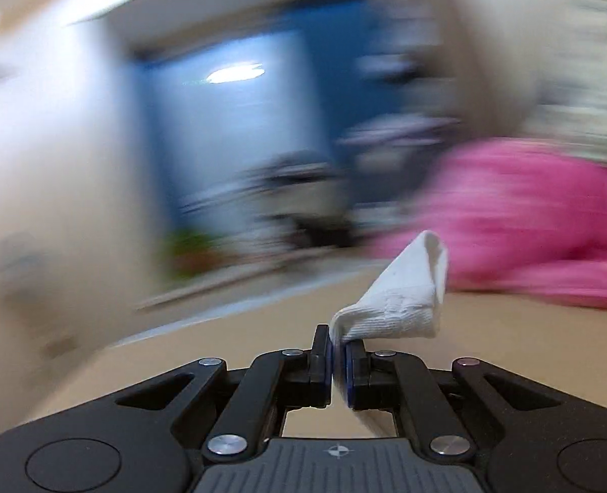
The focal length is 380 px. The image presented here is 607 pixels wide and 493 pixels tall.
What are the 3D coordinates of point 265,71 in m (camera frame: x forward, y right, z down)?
(2.485, -0.293, -1.233)

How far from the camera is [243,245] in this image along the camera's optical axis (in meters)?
2.29

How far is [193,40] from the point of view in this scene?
2.38m

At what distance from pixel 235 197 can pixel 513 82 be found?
1.86m

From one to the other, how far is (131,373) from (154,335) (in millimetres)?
365

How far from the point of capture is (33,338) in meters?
1.71

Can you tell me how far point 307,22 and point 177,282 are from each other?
6.327 feet

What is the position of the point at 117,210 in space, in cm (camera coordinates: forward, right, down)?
(186.1, -100.6, -19.2)

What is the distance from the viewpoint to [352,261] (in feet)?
5.99

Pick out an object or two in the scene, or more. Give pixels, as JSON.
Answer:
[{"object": "white sleeve cuff", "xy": [404, 296]}]

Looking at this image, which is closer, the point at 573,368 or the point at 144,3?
the point at 573,368

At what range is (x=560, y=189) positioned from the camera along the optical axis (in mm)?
644

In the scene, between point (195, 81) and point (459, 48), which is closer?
point (459, 48)

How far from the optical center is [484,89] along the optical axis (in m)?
1.74

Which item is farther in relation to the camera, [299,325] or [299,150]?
[299,150]

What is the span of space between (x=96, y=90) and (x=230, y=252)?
4.176 feet

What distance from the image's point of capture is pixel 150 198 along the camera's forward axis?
2.34 metres

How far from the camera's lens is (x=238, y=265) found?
6.835 feet
